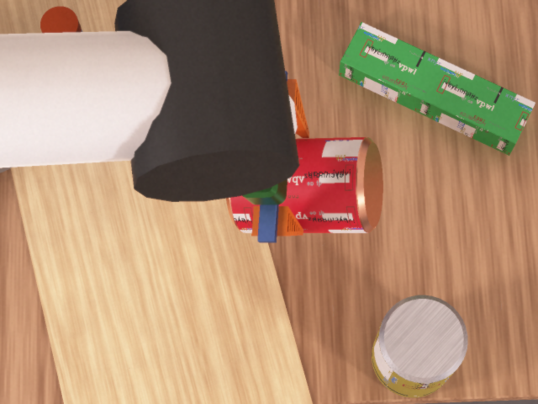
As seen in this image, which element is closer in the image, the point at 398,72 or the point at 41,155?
the point at 41,155

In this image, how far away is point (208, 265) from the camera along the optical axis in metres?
1.20

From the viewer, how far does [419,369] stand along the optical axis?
1063 mm

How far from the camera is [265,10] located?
2.594 ft

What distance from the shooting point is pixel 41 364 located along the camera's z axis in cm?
118.0

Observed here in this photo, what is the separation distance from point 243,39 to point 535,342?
1.752 feet

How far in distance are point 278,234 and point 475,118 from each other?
1.129 ft

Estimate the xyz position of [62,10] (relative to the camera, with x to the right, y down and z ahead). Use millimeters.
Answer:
(-163, -151, 1018)

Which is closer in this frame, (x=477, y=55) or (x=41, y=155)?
(x=41, y=155)

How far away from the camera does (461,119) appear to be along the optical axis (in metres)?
1.20

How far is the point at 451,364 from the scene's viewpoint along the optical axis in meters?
1.06

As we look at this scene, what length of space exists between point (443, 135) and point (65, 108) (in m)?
0.57

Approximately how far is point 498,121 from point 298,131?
271 millimetres

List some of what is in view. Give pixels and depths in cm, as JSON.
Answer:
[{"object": "can", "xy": [419, 346], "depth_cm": 106.8}]

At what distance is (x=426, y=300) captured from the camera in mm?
1078

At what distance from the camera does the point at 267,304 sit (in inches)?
46.78

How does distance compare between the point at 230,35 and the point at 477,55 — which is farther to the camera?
the point at 477,55

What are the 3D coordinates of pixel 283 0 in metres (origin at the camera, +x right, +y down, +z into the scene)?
(0.014, -0.198, 1.271)
